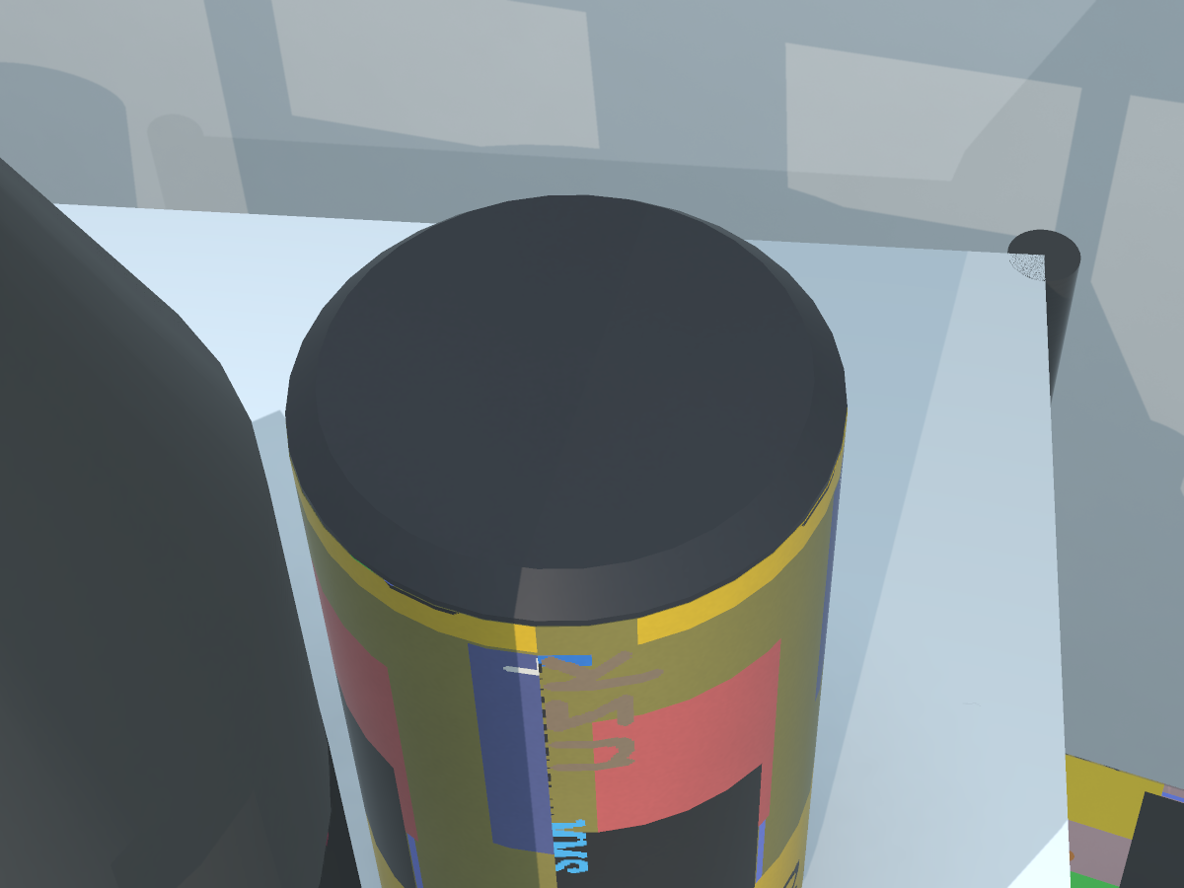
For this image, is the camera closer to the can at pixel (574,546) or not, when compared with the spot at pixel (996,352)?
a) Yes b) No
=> a)
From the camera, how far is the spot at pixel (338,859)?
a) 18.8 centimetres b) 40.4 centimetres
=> a)
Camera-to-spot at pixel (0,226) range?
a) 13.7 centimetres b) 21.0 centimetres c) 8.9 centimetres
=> a)
